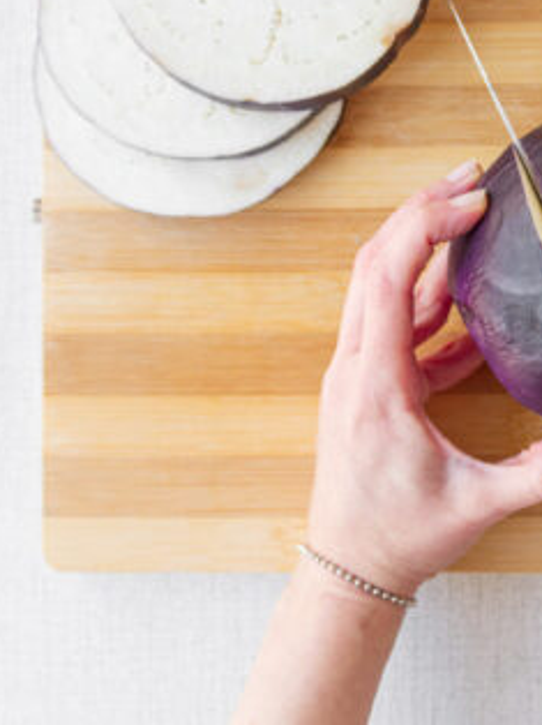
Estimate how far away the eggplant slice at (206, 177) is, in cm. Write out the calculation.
Endpoints: (32, 73), (341, 120)
Actual size ~ 11.3 cm
Size in pixels = sqrt((341 - 32)**2 + (120 - 73)**2) = 313 px
Focal length ~ 1970 px
Distance = focal length * actual size / size in pixels = 1970 * 11.3 / 313 = 71.1 cm
